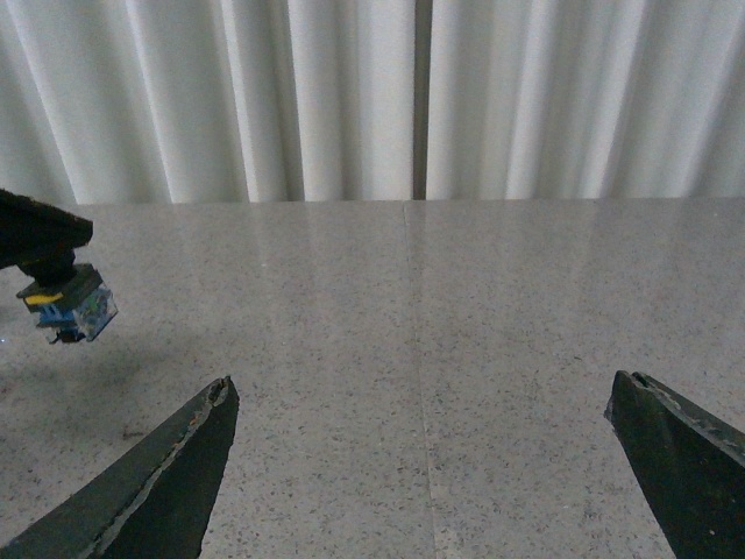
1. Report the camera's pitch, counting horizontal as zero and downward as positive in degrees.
about 30 degrees
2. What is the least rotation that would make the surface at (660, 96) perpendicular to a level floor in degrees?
about 2 degrees
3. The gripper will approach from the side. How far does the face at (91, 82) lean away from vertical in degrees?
about 4 degrees
